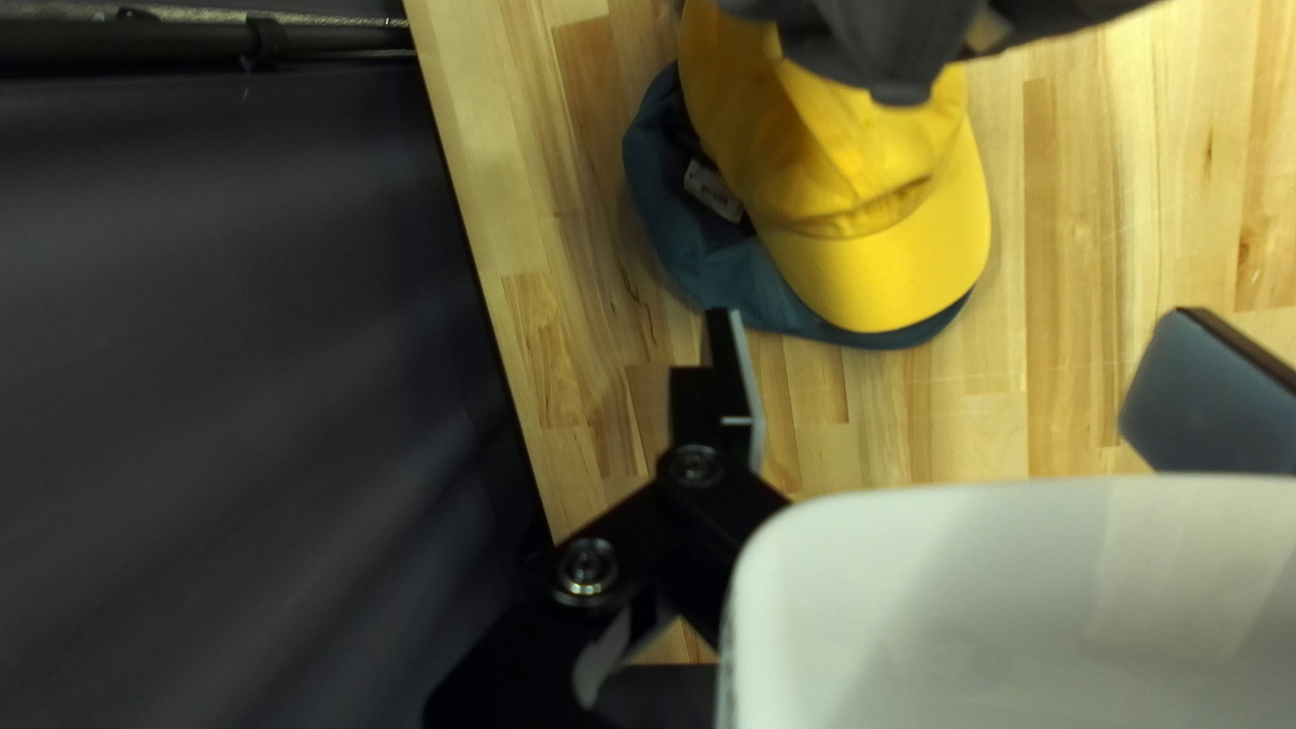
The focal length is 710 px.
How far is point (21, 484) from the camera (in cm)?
32.6
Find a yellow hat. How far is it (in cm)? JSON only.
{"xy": [852, 171], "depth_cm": 42.0}
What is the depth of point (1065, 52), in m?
0.474
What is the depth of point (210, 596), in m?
0.426
